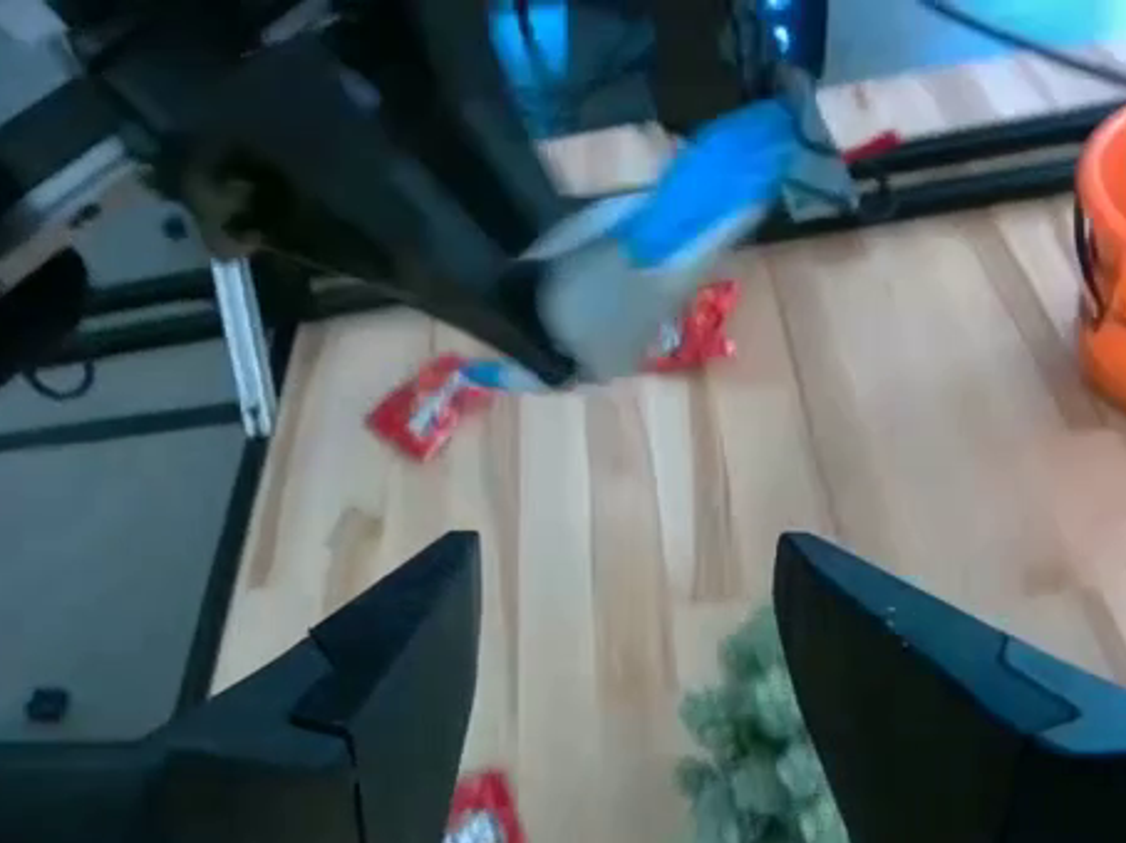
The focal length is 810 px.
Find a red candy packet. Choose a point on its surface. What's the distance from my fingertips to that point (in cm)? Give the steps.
Where the fingertips would meet: at (652, 578), depth ≈ 10.9 cm
Red candy packet: at (695, 343), depth ≈ 54.1 cm
Forward = object depth - fingertip depth = 54.1 - 10.9 = 43.2 cm
Right of the fingertips ≈ 7.1 cm
Down from the fingertips ≈ -8.4 cm
Total distance = √(forward² + right² + down²) = √(43.2² + 7.1² + (-8.4)²) = 44.6 cm
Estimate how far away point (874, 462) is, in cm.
47.9
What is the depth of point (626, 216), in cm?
12.1
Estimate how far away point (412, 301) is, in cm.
15.9
